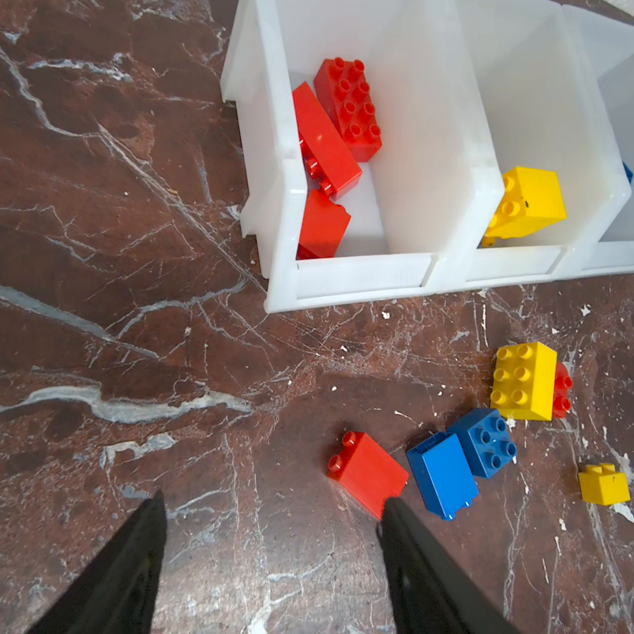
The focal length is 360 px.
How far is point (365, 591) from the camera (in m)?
0.211
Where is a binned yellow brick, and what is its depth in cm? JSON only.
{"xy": [530, 210], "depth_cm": 22.4}
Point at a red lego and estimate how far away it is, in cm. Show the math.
Position in the image: (364, 469)
Opposite edges: (349, 492), (385, 451)
Size in the image = sqrt((385 - 349)**2 + (492 - 451)**2) = 55 px
Physical size ~ 3.1 cm
Distance = focal length * physical size / size in the image = 360 * 3.1 / 55 = 20.3 cm
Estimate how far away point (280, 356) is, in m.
0.222
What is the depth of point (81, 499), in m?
0.175
